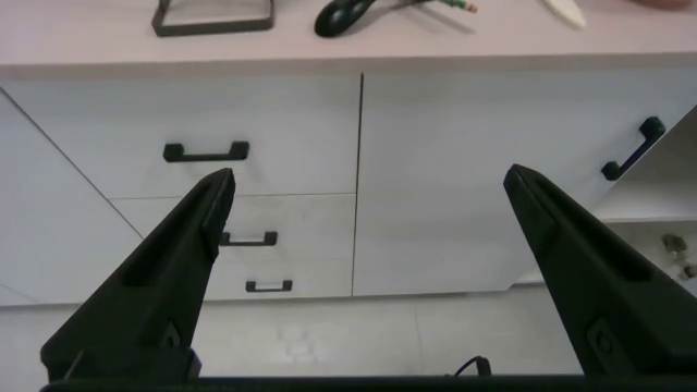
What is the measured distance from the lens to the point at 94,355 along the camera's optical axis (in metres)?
0.06

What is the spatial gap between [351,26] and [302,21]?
0.166 feet

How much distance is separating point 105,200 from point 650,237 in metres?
1.16

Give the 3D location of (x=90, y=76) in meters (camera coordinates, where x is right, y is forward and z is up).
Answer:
(-0.243, 0.333, 0.115)

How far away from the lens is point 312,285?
78.1 centimetres

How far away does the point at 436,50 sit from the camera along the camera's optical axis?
32.4 centimetres

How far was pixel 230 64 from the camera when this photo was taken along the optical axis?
32.3 cm

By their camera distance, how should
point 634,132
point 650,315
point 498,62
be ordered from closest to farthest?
point 650,315, point 498,62, point 634,132

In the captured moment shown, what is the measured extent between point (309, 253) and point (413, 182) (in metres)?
0.26

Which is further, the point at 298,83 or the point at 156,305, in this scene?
the point at 298,83

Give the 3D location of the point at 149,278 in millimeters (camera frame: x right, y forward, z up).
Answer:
(-47, 83, -19)

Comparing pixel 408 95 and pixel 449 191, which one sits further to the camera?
pixel 449 191

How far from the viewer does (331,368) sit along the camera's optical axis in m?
0.85

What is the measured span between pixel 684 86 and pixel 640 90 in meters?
0.05

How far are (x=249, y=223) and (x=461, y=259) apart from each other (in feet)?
1.37

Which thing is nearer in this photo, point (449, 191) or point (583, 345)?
point (583, 345)

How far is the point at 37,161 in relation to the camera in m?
0.45

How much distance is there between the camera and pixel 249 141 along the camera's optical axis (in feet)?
1.39

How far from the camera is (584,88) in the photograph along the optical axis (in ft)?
1.22

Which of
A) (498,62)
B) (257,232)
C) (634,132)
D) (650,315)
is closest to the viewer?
(650,315)

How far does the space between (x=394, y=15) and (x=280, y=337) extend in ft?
2.57

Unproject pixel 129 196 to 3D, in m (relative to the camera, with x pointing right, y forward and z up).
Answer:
(-0.318, 0.513, 0.001)

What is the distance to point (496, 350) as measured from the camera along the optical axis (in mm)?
873
